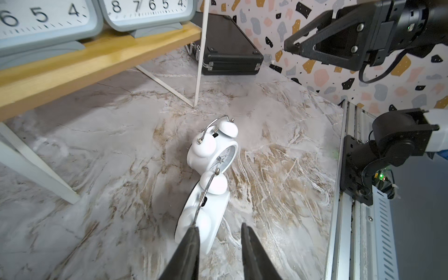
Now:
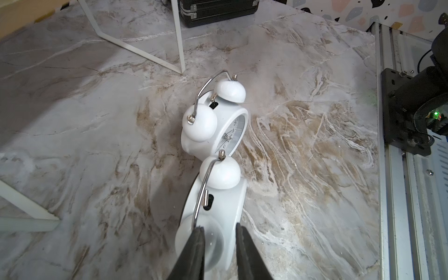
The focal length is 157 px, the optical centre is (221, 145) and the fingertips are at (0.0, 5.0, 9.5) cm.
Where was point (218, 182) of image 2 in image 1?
[212, 188]
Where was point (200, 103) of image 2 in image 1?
[207, 131]
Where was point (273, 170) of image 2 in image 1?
[251, 193]
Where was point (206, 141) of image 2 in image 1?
[206, 158]
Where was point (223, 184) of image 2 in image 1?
[215, 191]
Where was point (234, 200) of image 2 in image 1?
[221, 204]
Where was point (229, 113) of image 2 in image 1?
[224, 142]
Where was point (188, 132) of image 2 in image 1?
[195, 149]
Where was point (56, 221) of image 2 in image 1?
[77, 197]
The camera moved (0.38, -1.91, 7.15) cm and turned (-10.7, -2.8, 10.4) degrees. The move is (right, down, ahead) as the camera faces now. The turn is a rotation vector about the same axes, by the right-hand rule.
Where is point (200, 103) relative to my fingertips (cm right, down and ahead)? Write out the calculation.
Match in image 1: (207, 131)
Lens distortion: small
Corrected for the turn = (207, 131) rotated by (10.7, 2.8, -10.4) degrees = (209, 103)
Shift in x = 209 - 200 = 9 px, too small to triangulate
Depth by eye ≈ 16.6 cm
Right of the camera ≈ -2.2 cm
Down from the camera ≈ -4.2 cm
From the fingertips = (right, down, depth) - fingertips = (-2.2, -4.2, 16.6) - (0.0, 5.0, 9.5) = (-2.2, -9.2, 7.1) cm
If I closed now, would that point be between the fingertips? no
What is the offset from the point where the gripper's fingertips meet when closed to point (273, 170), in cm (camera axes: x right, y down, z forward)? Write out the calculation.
Match in image 1: (251, 193)
Lens distortion: small, but non-square pixels can throw off triangulation
Depth by eye ≈ 23.7 cm
Right of the camera ≈ 7.9 cm
Down from the camera ≈ 3.6 cm
From the fingertips = (right, down, depth) - fingertips = (7.9, 3.6, 23.7) - (0.0, 5.0, 9.5) = (7.9, -1.4, 14.2) cm
If I closed now, would that point be between the fingertips? no
